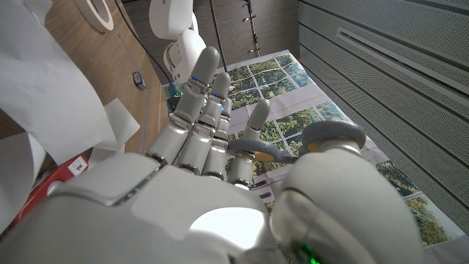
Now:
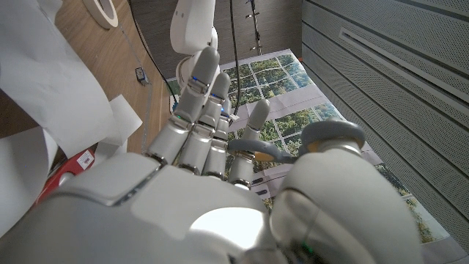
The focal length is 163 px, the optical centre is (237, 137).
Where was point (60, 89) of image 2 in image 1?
[47, 90]
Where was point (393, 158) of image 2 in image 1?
[396, 155]
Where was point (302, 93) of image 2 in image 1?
[302, 92]
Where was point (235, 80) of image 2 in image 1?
[234, 82]
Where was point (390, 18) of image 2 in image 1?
[387, 15]
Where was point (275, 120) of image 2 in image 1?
[276, 121]
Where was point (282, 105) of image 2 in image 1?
[283, 105]
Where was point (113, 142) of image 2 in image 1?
[108, 147]
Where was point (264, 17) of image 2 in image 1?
[260, 19]
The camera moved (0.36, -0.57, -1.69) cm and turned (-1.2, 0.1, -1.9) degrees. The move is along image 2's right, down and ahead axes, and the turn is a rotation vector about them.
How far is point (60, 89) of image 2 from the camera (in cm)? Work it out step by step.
Same point in image 1: (47, 90)
Lens distortion: small
With the camera's turn undone = (47, 90) rotated by (1.2, -0.1, 1.9) degrees = (47, 80)
Disparity in x = 47 - 60 = -13 px
Pixels from centre = 47 - 237 = -190 px
Depth = (focal length × move right - pixels from centre × move ahead) / disparity = (163 × 0.36 - (-190) × (-1.69)) / (-13) = (58.68 - 321.1) / (-13) = -262.42 / (-13) = 20.2 cm
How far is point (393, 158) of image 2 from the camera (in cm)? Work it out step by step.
Same point in image 1: (396, 155)
Lens distortion: small
With the camera's turn undone = (396, 155) rotated by (1.2, -0.1, 1.9) degrees = (394, 157)
Disparity in x = 394 - 393 = 1 px, too small to triangulate
Estimated depth ≈ 134.6 cm
